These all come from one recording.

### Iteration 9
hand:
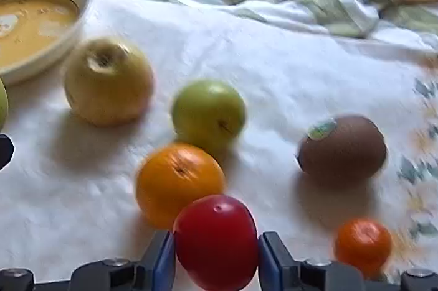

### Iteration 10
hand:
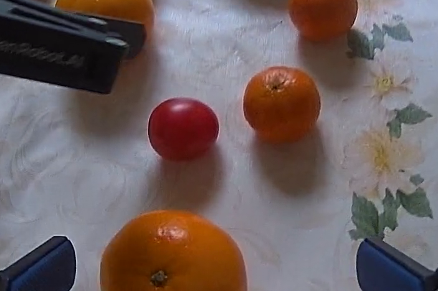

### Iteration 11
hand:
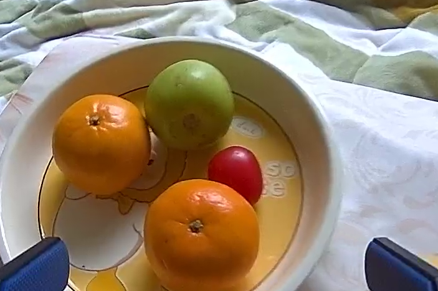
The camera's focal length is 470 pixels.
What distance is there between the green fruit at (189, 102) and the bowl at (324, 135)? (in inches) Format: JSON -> {"answer_in": 2.9}
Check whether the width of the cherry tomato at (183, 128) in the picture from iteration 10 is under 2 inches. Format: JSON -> {"answer": true}
